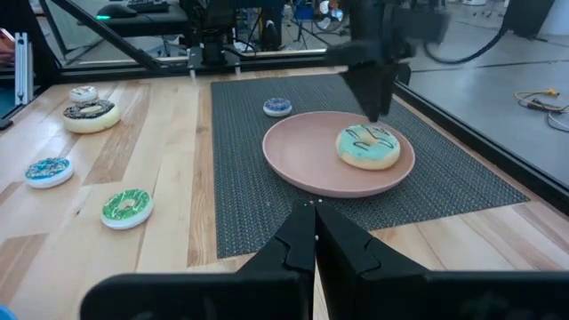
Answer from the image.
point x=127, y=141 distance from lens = 43.8 centimeters
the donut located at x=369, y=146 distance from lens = 36.2 centimeters
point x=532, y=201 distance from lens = 33.1 centimeters
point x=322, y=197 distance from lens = 33.5 centimeters
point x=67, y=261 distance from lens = 26.3 centimeters
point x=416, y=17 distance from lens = 31.6 centimeters
